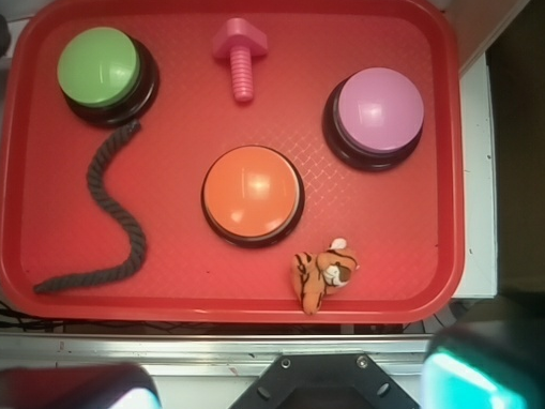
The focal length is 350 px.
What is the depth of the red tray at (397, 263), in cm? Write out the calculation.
Actual size: about 41.6 cm
Edges: (0, 160), (462, 160)
Size in pixels = 462 - 0 = 462 px
Distance from the camera = focal length * actual size / size in pixels = 350 * 41.6 / 462 = 31.5 cm
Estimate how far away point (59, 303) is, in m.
0.30
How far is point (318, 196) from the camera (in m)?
0.31
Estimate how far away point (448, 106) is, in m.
0.31
